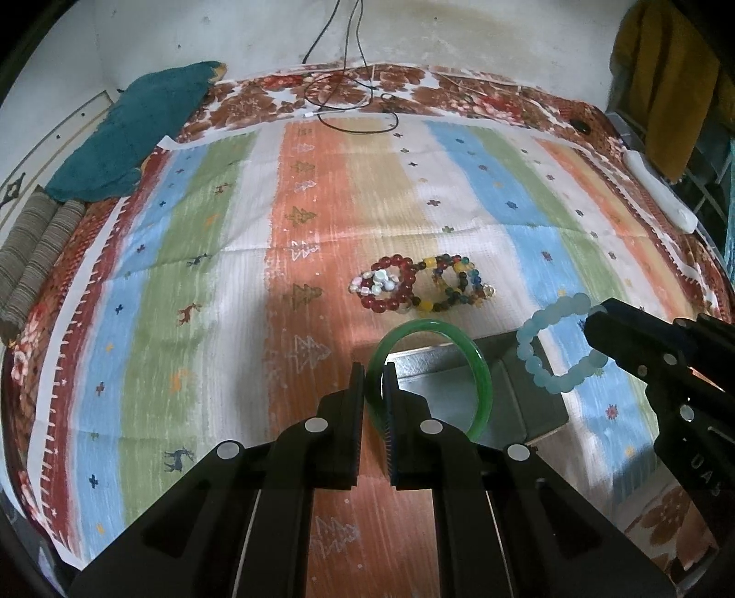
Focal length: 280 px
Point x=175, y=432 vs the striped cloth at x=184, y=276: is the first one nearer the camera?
yes

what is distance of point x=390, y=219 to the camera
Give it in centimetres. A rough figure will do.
36 centimetres.

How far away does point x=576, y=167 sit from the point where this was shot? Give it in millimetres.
I'd say 549 millimetres.

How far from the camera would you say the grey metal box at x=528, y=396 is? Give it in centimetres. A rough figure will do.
Estimated at 22 centimetres.

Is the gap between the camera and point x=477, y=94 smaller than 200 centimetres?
yes

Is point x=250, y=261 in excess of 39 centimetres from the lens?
no

